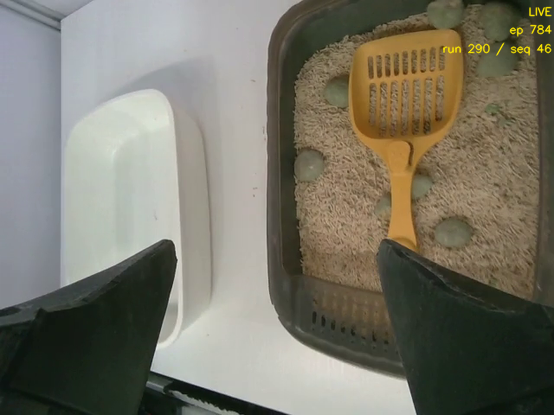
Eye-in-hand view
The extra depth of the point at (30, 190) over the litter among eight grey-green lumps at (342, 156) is 34 centimetres.
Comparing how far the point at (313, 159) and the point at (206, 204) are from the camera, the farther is the point at (206, 204).
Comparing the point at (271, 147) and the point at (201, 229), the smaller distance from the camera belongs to the point at (271, 147).
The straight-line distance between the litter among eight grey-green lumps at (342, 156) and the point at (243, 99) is 18 centimetres.
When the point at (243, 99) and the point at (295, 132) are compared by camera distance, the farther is the point at (243, 99).
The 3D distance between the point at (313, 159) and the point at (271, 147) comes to 5 centimetres.
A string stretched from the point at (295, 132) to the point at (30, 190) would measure 64 centimetres.
